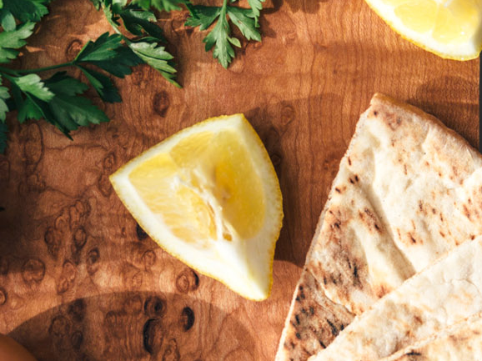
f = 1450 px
Depth of the lemon wedge near x=210, y=200 from the viewer? 53.5 centimetres
Quick one: depth of the surface at x=441, y=81? 55.8 centimetres
From the camera's point of view, is the surface at x=394, y=323 more than 90 centimetres away? Return a boolean. False
How far is the surface at x=286, y=338 from the lemon wedge near x=210, y=200? 5.9 centimetres
The surface at x=286, y=338 is less than 100 centimetres from camera, true? Return a boolean. True
